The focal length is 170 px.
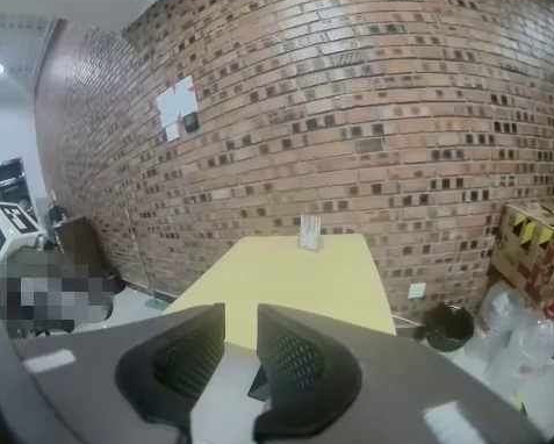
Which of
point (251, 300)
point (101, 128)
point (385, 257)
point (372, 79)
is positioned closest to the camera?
point (251, 300)

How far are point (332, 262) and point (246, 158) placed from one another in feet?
1.95

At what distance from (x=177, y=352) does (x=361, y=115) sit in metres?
0.85

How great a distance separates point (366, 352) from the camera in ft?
0.17

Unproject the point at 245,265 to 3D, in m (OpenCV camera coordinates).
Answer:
(-0.121, 0.174, 0.674)

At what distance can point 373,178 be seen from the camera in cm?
71.2

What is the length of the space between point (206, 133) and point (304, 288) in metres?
0.85

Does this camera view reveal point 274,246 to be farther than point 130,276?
No

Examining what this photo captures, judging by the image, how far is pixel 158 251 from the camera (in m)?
1.25

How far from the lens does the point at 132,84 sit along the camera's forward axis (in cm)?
76.2

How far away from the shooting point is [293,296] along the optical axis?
1.577ft

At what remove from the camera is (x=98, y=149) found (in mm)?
1060

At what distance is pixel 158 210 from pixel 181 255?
0.38m

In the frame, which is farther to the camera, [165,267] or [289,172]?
[165,267]

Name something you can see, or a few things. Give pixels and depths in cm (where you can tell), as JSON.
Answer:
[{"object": "card holder", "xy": [310, 234], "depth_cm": 72.1}, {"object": "brick wall", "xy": [393, 102]}, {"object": "table", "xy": [323, 276], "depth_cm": 55.7}]

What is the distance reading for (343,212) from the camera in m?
0.79

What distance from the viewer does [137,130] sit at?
890 millimetres

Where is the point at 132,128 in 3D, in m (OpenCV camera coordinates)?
(-1.001, -0.686, 0.891)
